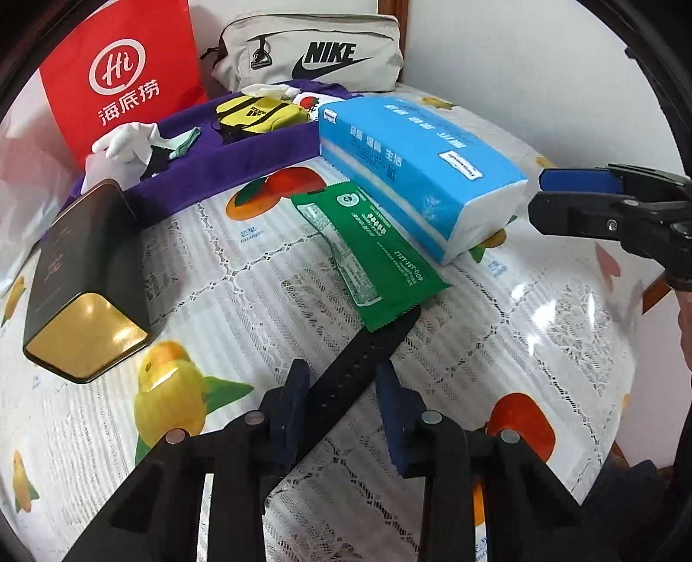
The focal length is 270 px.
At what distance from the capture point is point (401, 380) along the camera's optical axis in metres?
0.124

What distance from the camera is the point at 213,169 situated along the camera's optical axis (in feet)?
0.592

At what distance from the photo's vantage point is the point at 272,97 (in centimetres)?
21.0

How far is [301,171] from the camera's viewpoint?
8.38 inches

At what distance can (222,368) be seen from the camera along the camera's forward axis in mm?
126

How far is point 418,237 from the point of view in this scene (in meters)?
0.167

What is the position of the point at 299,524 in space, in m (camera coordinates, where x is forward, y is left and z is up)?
(0.087, 0.019, -0.101)

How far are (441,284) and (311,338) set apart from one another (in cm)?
7.9

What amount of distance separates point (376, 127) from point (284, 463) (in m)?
0.190

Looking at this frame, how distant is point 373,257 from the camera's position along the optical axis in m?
0.158

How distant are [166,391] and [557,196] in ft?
0.688

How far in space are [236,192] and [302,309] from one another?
12.8 centimetres

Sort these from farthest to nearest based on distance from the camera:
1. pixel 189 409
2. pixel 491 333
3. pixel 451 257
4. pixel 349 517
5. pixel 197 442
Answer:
pixel 451 257
pixel 491 333
pixel 189 409
pixel 349 517
pixel 197 442

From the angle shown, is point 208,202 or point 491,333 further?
point 208,202

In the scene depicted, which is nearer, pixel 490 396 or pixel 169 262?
pixel 490 396

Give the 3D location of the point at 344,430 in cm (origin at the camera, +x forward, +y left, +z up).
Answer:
(11.2, -0.1, -6.0)

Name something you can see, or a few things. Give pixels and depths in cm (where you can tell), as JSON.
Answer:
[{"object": "glove", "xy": [126, 138]}, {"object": "desk", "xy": [519, 346], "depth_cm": 13.3}, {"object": "yellow pouch", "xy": [260, 115], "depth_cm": 21.8}]

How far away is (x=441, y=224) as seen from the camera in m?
0.138
